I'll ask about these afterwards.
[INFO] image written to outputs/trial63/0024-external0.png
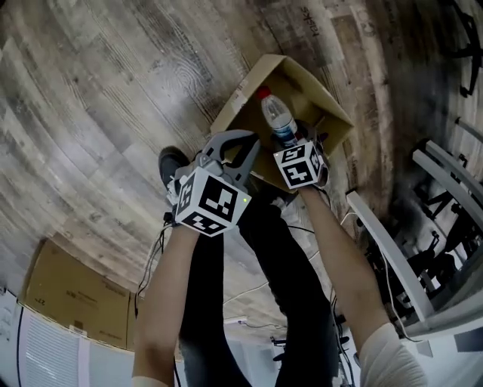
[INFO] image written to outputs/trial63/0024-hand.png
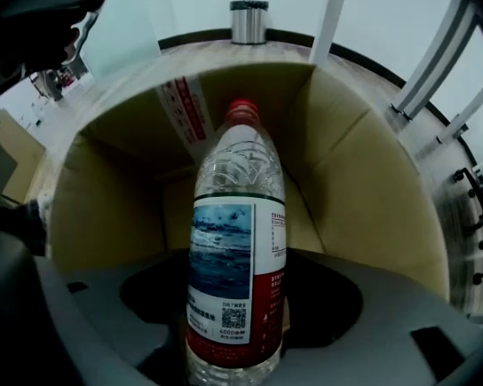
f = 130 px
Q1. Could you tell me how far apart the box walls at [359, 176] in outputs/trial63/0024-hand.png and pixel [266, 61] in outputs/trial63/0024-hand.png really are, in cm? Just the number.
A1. 14

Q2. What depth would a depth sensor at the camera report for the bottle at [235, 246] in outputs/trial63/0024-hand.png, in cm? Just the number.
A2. 6

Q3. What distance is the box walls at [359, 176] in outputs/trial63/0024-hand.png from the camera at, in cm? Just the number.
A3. 10

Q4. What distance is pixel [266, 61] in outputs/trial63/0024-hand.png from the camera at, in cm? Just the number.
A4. 9

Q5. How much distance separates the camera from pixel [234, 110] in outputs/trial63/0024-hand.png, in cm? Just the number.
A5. 10

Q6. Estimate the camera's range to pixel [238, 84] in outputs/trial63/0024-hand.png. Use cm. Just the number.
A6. 11

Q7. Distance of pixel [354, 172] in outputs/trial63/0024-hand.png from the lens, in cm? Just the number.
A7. 11

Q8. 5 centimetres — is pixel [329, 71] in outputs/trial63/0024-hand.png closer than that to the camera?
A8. Nope.

